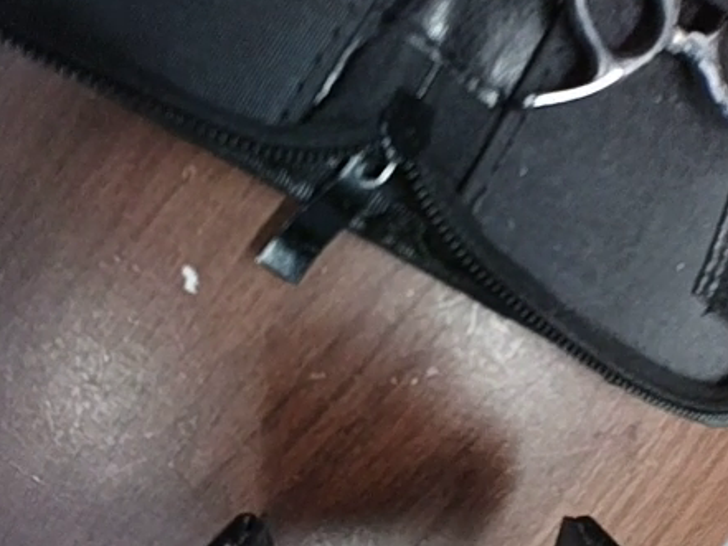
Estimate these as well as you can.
Can you tell how far the surface at 368,297 is from the camera?
10.4 cm

How big is the depth gap between the surface at 562,421 and the surface at 269,111?
2.5 cm

How far back from the lens is the surface at 47,23?
7.9 cm

Which one is more distant from the lens: the surface at 99,56 or the surface at 628,543?
the surface at 628,543

Checking: how far is the surface at 420,111 from my camera right now?
9.1 cm

how far away is the surface at 368,297 from the surface at 99,56
6.4 cm

